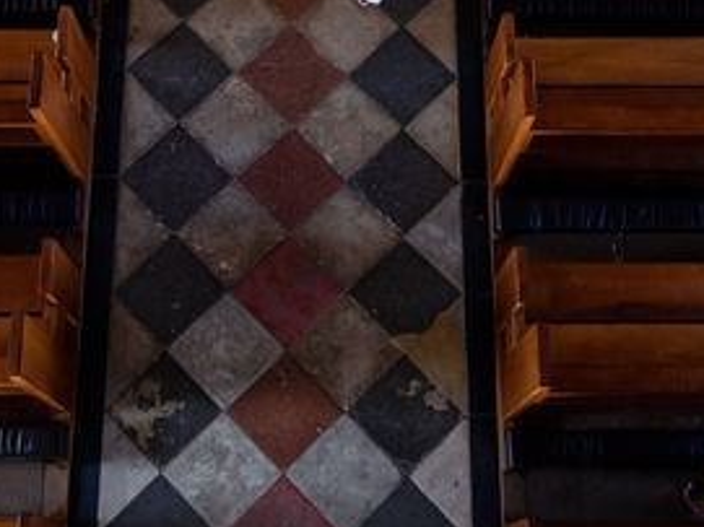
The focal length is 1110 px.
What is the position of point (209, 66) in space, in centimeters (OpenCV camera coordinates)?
(-51, -71, 390)

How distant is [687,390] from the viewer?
2867 mm

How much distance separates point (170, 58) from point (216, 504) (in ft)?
5.02

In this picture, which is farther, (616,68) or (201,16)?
(201,16)

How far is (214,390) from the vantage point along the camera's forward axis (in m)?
3.64

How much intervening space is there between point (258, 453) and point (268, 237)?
0.70m

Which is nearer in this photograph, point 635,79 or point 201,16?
point 635,79

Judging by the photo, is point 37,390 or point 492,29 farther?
point 492,29

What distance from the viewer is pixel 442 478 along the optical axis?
3597 millimetres

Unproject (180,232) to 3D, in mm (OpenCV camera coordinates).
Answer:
(-583, -110, 3756)

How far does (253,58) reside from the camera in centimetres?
392

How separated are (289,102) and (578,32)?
1027mm

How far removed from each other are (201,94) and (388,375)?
1.17 meters

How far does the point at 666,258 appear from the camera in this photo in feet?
11.6

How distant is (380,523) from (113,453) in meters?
0.86

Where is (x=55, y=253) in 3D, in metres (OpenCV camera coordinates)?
(-0.85, -0.03, 3.17)

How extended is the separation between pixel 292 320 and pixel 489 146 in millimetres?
890

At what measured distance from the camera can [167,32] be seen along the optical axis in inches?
154

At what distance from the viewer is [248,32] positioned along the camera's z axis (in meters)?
3.94

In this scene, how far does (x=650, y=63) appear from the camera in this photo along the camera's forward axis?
316cm

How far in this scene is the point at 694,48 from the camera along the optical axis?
10.4 feet
